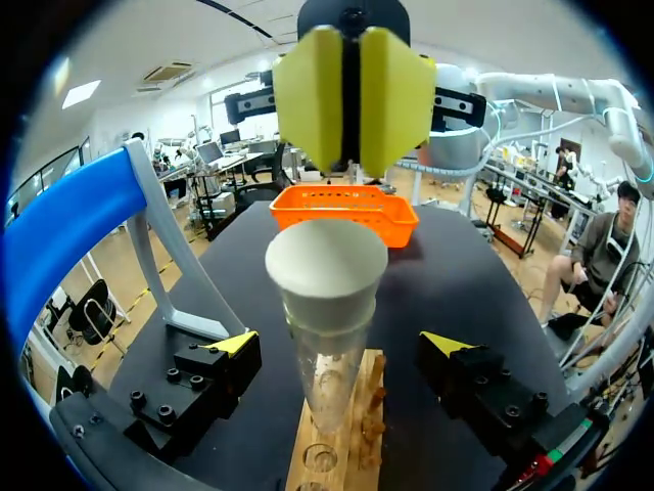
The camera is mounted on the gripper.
**Question:** Along the viewing direction, how far away is pixel (203,231)?
(A) 218.7 cm
(B) 470.7 cm
**Answer:** A

**Question:** If you measured from the camera, would pixel (436,227) or pixel (432,252) be closer?
(A) pixel (436,227)
(B) pixel (432,252)
**Answer:** B

**Question:** Judging by depth only, is pixel (483,343) nearer to the viewer than pixel (365,197)?
(A) No
(B) Yes
**Answer:** B

**Question:** what is distance between pixel (483,343) and pixel (365,197)
(A) 75.6 cm
(B) 41.0 cm
**Answer:** B

